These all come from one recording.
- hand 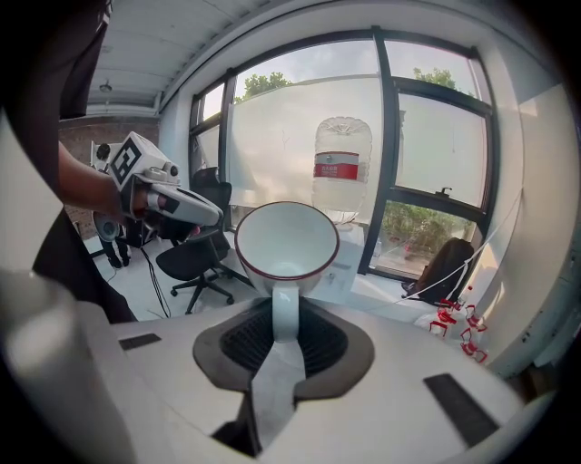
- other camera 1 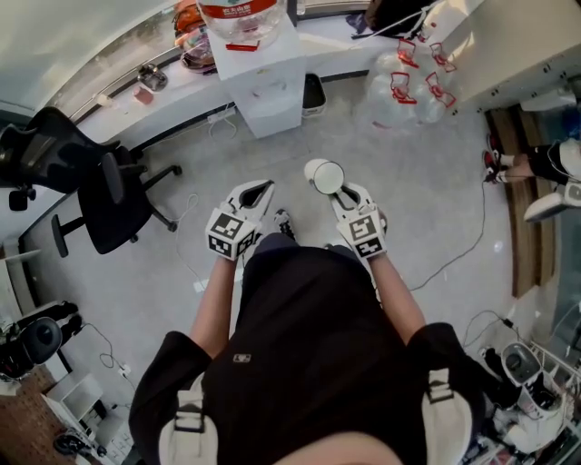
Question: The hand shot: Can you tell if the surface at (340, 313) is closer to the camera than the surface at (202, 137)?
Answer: Yes

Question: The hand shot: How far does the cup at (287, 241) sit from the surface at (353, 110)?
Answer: I get 127.3 centimeters.

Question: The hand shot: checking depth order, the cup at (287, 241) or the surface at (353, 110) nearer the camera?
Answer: The cup at (287, 241), by the look of it.

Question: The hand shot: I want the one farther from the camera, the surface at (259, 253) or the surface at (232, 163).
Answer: The surface at (232, 163), I'd say.

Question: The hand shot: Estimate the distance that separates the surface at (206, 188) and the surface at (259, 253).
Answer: Around 132.2 centimeters.

